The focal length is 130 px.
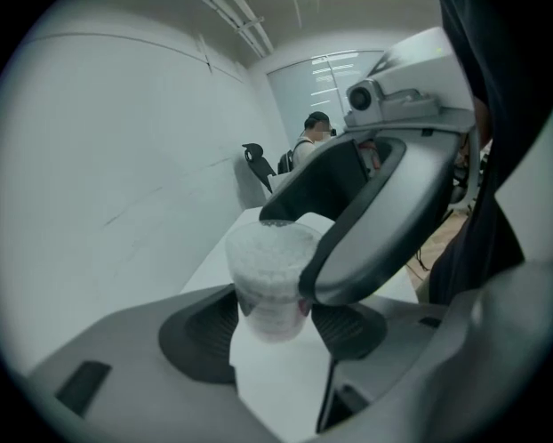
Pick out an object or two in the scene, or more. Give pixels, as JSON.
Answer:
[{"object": "container", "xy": [269, 284]}]

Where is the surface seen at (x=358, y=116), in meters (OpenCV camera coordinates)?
(0.082, -0.105, 0.100)

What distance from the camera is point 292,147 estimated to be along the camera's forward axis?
231.1 centimetres

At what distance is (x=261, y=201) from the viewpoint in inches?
59.84

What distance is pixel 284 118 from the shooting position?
6.712 ft

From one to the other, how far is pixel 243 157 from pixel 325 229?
1.207 metres

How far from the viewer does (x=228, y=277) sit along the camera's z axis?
358mm

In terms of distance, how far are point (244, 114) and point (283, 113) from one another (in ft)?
3.225

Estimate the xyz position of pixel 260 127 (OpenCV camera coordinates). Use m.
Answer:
(-0.242, -1.460, 1.822)

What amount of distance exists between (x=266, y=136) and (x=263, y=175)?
1.343 meters

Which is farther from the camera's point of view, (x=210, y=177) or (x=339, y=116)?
(x=339, y=116)

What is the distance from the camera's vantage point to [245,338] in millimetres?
207

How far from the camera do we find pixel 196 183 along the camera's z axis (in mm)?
728

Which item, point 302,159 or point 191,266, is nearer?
point 191,266

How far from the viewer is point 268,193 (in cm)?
171.6

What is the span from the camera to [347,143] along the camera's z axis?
109mm

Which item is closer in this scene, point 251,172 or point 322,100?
point 251,172

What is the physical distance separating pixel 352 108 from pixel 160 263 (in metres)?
0.774
